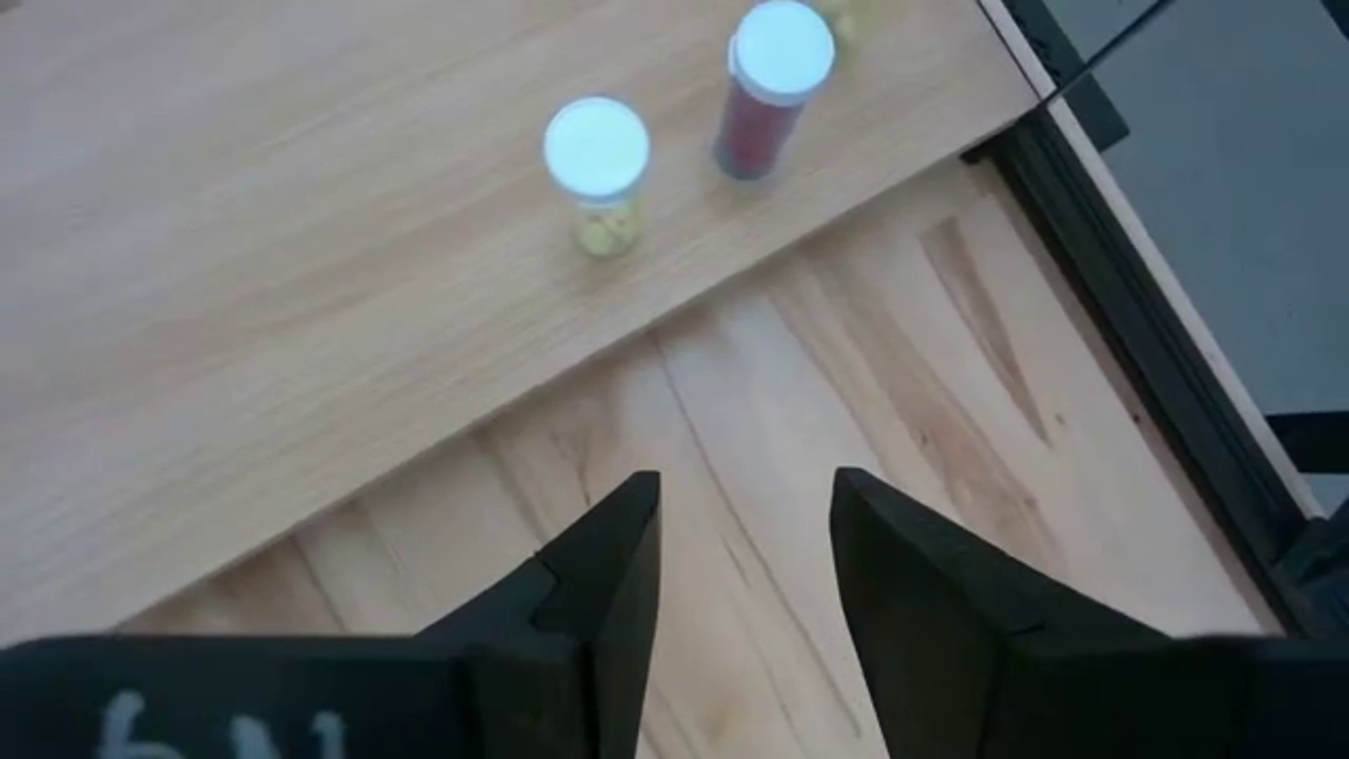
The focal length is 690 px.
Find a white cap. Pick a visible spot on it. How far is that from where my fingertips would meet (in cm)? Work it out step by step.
Where the fingertips would meet: pixel (754, 497), depth: about 10.9 cm
White cap: pixel (597, 140), depth: about 17.1 cm
Forward = object depth - fingertip depth = 17.1 - 10.9 = 6.2 cm
Right of the fingertips: about -3.3 cm
Down from the fingertips: about -7.9 cm
Straight-line distance = sqrt(forward^2 + right^2 + down^2) = sqrt(6.2^2 + (-3.3)^2 + (-7.9)^2) = 10.6 cm
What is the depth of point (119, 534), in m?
0.209
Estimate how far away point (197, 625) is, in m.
0.250
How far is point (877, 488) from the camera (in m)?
0.098
